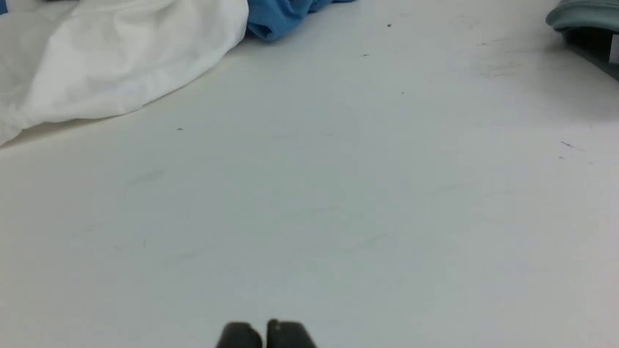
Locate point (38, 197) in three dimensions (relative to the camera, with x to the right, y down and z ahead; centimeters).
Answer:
(-15.5, 1.4, 36.9)

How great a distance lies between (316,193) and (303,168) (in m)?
0.024

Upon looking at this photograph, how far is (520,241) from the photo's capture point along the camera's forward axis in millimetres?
327

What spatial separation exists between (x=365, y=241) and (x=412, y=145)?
0.084m

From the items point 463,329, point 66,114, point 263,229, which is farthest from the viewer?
point 66,114

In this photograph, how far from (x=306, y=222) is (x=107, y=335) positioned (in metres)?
0.115

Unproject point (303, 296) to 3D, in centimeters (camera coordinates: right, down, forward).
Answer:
(-0.2, 5.7, 30.4)

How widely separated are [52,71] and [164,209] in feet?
0.427

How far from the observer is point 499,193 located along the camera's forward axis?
355 millimetres

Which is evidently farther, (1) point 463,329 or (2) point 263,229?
(2) point 263,229

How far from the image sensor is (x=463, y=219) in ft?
1.116

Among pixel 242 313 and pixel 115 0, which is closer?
pixel 242 313

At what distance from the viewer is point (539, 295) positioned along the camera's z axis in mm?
300

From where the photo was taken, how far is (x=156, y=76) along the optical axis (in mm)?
450

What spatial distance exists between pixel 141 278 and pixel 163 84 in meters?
0.176

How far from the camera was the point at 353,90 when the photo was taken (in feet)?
1.452

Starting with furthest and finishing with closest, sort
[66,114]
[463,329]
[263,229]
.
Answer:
[66,114]
[263,229]
[463,329]

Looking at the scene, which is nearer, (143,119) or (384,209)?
(384,209)

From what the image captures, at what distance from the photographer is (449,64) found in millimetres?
461

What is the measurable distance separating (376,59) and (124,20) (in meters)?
0.175

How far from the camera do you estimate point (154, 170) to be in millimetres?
385

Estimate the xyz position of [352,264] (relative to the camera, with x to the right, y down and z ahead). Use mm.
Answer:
(21, 44, 319)

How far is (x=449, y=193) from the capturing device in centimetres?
35.7
